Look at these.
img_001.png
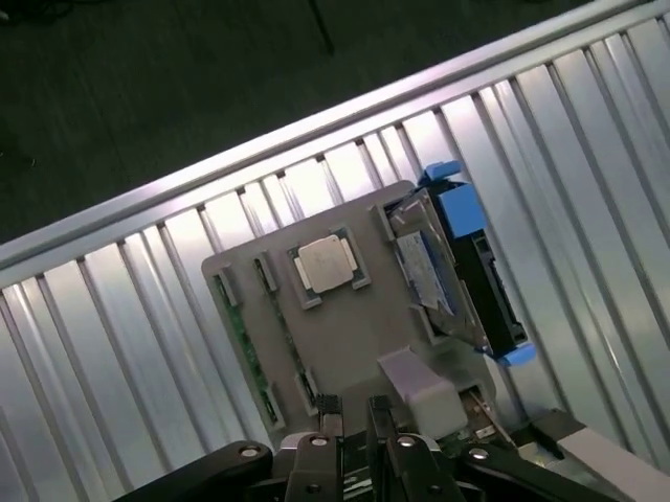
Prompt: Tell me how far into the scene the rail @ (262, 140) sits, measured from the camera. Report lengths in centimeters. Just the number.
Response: 38.3

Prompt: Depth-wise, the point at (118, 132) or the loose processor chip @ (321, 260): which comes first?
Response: loose processor chip @ (321, 260)

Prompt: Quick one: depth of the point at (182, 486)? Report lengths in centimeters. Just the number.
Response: 8.4

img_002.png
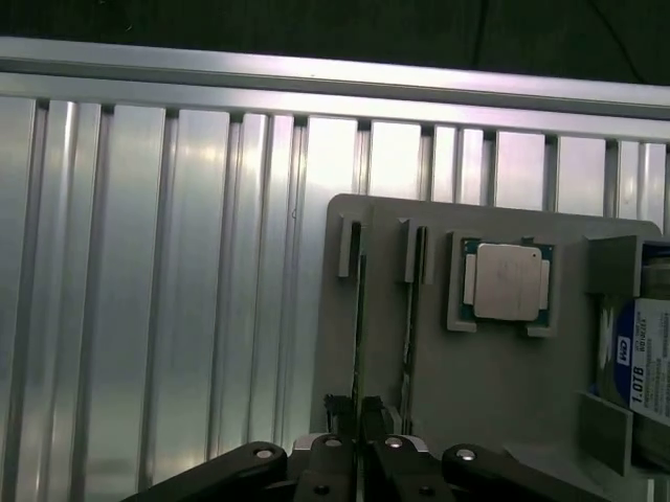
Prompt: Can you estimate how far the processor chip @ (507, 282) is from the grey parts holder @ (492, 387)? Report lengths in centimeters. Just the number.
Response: 6.4

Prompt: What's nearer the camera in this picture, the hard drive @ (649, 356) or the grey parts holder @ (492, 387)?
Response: hard drive

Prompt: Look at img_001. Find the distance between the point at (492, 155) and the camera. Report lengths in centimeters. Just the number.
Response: 38.9

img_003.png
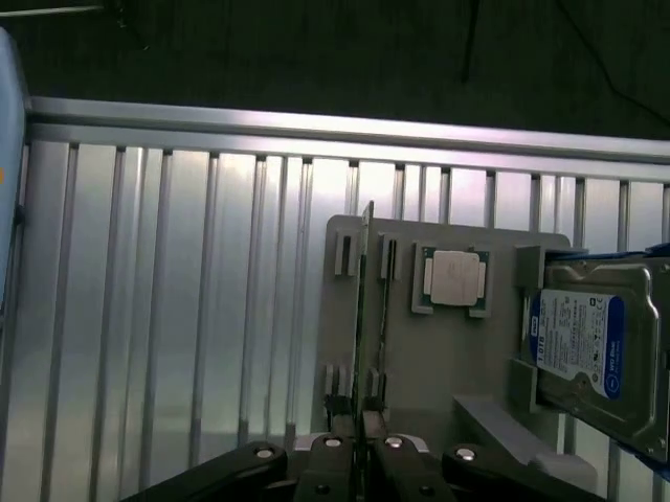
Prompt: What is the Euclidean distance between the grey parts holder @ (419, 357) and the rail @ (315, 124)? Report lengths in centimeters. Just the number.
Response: 21.5

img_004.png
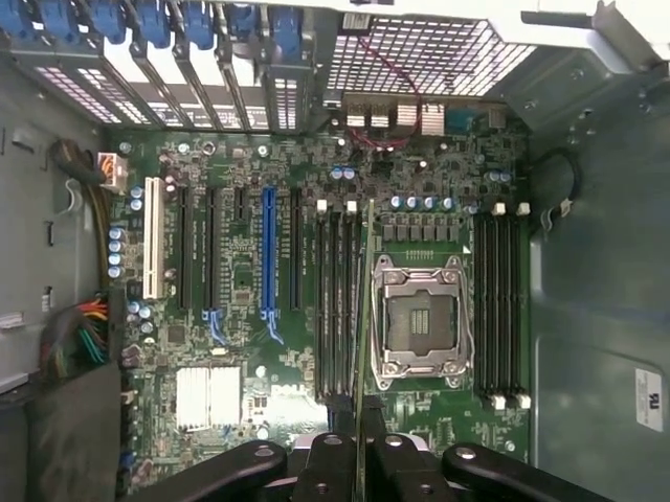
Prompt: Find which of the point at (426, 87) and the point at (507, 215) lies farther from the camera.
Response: point at (507, 215)

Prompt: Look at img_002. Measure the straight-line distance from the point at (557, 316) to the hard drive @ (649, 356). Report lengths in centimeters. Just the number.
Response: 4.6

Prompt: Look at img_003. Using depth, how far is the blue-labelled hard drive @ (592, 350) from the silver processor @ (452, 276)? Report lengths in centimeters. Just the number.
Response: 11.0

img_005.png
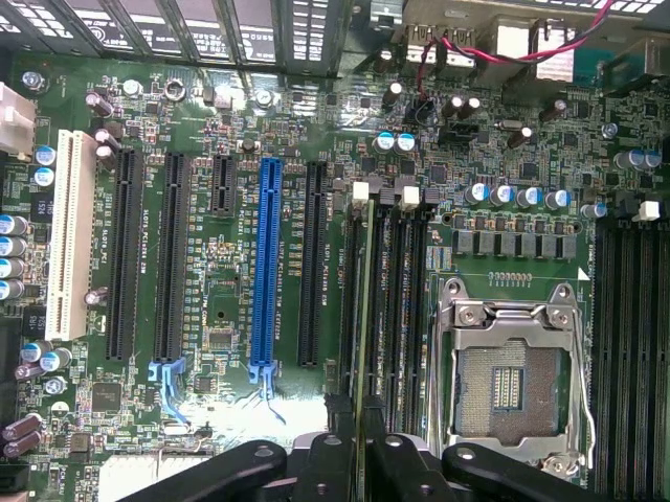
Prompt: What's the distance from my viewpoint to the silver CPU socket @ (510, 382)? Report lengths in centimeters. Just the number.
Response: 19.4

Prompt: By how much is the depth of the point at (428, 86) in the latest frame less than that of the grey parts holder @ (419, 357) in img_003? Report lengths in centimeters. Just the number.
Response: 14.5

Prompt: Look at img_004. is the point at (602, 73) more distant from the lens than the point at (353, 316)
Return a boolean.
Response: false

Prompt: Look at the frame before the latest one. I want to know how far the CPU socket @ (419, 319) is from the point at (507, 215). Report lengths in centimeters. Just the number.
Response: 10.6

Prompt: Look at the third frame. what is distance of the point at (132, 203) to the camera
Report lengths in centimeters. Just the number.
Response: 34.7

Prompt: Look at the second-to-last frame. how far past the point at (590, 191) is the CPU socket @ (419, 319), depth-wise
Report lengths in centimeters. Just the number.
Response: 5.2

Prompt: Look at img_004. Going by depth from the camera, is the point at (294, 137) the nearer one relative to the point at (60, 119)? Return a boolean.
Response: false

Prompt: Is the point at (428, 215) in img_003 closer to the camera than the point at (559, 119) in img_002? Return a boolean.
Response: false

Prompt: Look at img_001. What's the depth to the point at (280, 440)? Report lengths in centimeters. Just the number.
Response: 36.4

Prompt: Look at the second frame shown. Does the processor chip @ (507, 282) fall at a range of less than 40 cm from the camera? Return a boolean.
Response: true

